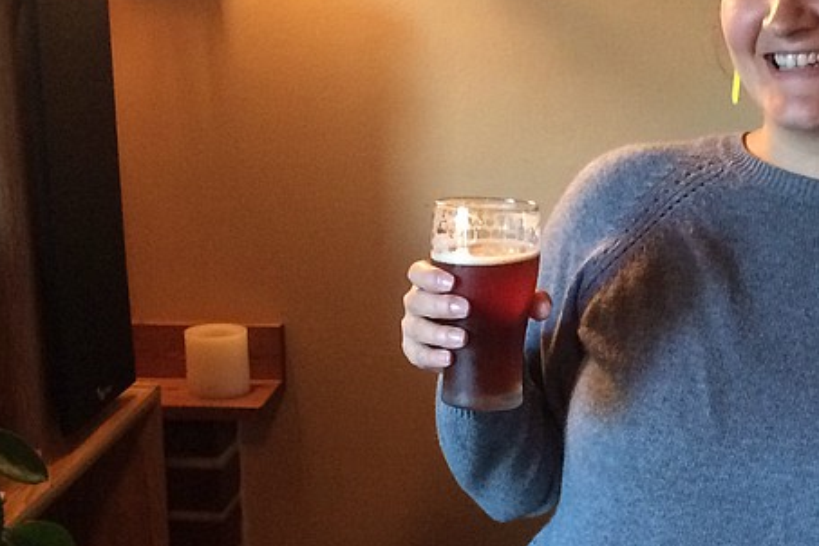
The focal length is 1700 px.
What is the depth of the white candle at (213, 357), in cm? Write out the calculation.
Endpoints: (218, 323), (218, 400)
Physical span ≈ 9.7 cm
Span in pixels = 400 − 323 = 77 px
Depth = focal length × physical span ÷ span in pixels = 1700 × 9.7 ÷ 77 = 214.2 cm
